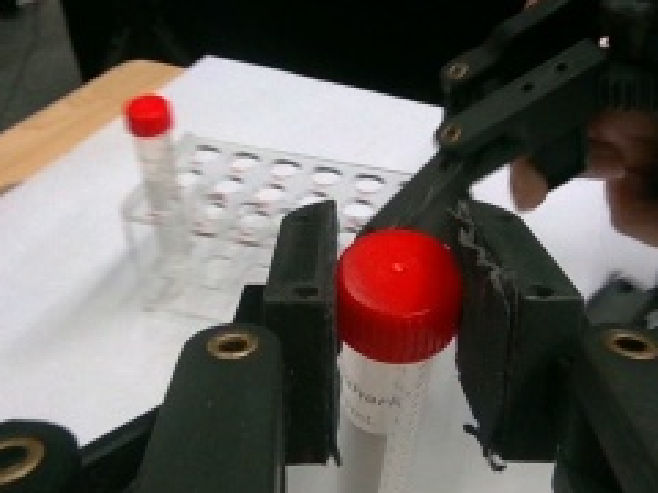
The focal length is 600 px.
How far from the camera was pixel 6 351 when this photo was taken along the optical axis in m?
0.322

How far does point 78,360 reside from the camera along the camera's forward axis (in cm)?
31.8

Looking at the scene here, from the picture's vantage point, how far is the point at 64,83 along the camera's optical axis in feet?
6.151

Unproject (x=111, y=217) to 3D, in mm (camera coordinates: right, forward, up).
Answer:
(-148, 408, 20)

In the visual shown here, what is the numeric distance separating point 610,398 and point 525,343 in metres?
0.014

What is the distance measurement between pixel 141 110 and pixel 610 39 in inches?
7.59

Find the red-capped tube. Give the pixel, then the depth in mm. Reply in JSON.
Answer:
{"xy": [382, 384], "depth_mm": 95}

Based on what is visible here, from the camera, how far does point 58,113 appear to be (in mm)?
552

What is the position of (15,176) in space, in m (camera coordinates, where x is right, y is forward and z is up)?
(-0.249, 0.475, 0.056)

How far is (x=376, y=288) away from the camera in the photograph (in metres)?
0.087

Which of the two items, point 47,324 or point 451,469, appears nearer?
point 451,469

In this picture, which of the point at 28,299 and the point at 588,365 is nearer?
the point at 588,365

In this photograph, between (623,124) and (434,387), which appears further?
(434,387)

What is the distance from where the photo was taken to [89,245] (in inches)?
15.23

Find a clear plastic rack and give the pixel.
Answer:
[267,198]

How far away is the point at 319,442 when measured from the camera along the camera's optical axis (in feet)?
0.261

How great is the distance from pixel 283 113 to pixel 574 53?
1.232 ft

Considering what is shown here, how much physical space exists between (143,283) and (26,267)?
0.315ft

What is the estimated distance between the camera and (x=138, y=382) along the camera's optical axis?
12.12 inches
